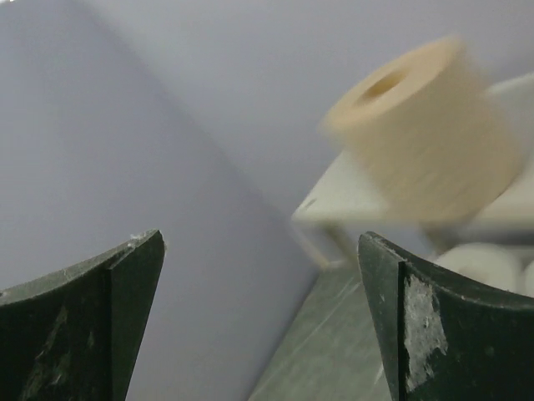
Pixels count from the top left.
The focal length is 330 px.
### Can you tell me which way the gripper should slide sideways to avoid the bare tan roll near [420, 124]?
left

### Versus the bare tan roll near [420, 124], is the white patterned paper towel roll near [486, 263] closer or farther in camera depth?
farther

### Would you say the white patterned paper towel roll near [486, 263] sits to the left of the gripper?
nope

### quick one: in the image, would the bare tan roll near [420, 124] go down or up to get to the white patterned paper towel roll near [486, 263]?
down

